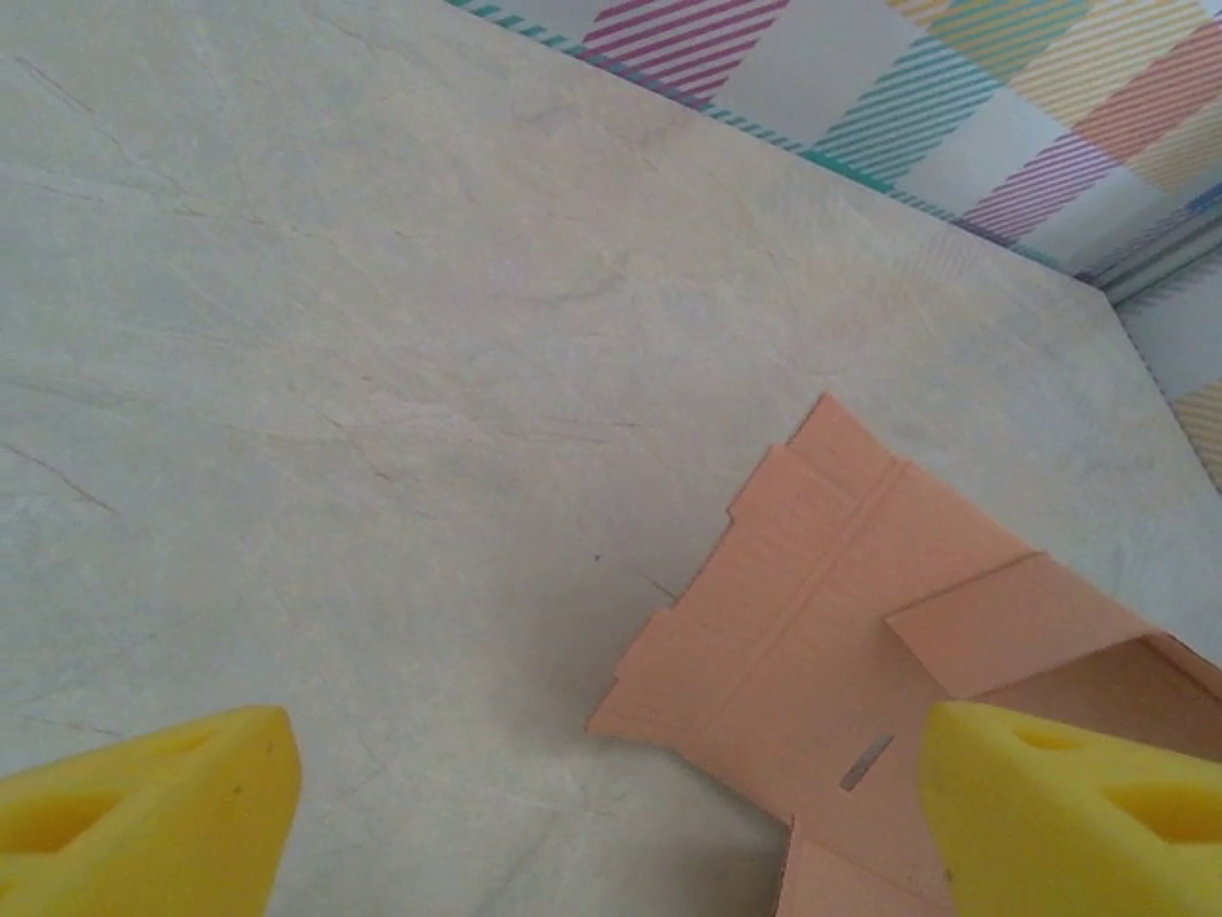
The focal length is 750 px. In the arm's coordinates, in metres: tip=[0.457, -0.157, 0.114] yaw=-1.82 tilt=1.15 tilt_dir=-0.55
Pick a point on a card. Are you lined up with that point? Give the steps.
Card: at (821, 614)
Spot straight below the gripper: (362, 839)
Gap right in the image ≈ 0.089 m
Gap up in the image ≈ 0.051 m
Image right, in the arm's axes = (cos(yaw), sin(yaw)) = (cos(-1.82), sin(-1.82)) = (-0.247, -0.969)
Image up, in the arm's axes = (-sin(yaw), cos(yaw)) = (0.969, -0.247)
Move = gap right × image right + gap up × image up = 0.089 × (-0.247, -0.969) + 0.051 × (0.969, -0.247) = (0.027, -0.099) m
New position = tip + move = (0.457, -0.157) + (0.027, -0.099) = (0.484, -0.256) m
Length of the move = √(0.027² + (-0.099)²) = 0.103 m
Lined up (within 0.02 m)? 0.103 ≥ 0.02, so no
